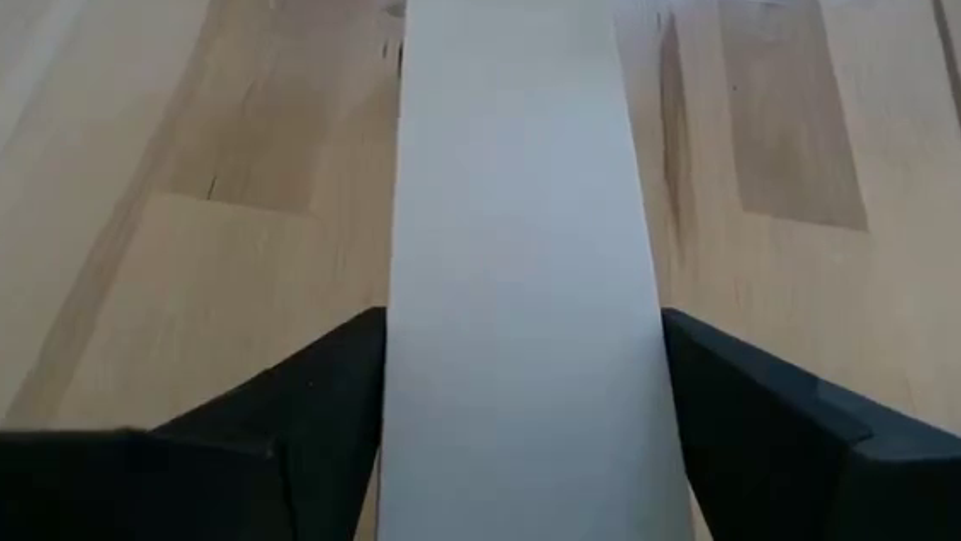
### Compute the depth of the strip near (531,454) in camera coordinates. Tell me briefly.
9.2 cm.

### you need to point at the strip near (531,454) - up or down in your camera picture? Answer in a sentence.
Nudge it down.

